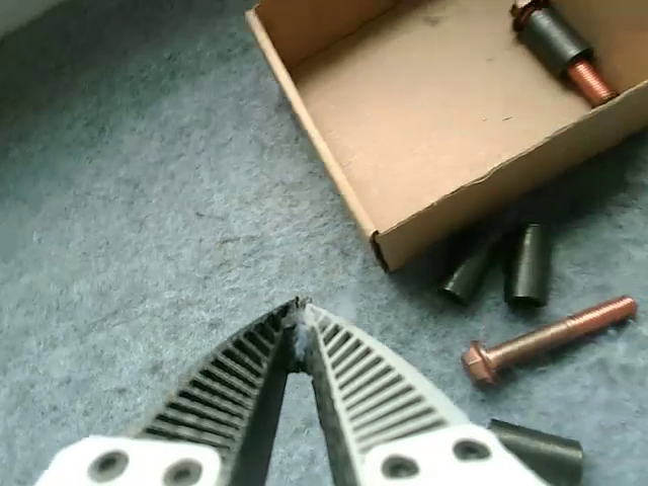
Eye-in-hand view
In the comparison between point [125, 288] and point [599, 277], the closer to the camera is point [599, 277].
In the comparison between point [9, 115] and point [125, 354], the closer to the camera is point [125, 354].
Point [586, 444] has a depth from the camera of 184 millimeters.
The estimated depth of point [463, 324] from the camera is 213 millimeters.
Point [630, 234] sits 204 millimeters from the camera.
